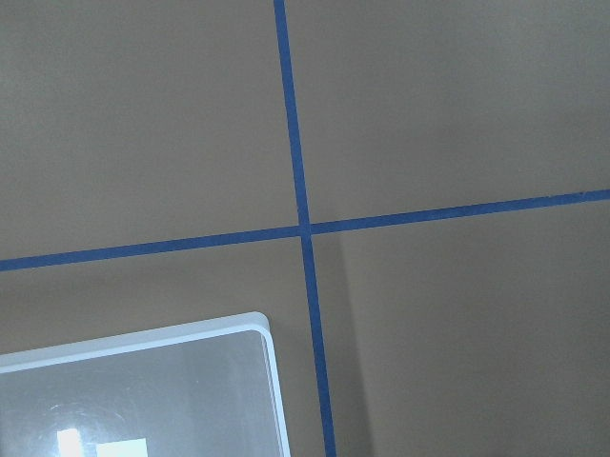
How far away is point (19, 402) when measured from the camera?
0.386 meters

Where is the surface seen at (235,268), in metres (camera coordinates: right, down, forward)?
(-0.061, 0.032, 0.390)

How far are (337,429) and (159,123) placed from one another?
314mm

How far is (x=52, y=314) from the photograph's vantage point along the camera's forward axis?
0.385m

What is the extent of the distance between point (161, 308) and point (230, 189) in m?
0.120

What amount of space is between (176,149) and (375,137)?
17.4 cm

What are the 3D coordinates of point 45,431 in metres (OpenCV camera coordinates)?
(-0.229, 0.177, 0.387)

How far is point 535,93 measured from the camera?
398 mm

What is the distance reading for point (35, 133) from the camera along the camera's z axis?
380mm

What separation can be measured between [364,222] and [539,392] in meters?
0.226

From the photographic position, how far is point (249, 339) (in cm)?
39.2

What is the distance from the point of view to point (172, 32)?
382 mm

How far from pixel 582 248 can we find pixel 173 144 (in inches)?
14.91

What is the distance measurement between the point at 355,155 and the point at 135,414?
11.81 inches

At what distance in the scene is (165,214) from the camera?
0.387 m

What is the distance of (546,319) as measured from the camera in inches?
15.90

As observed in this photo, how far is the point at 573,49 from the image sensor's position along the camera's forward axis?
1.306ft

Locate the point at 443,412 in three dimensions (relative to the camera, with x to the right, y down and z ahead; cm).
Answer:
(12.5, 16.5, 40.2)
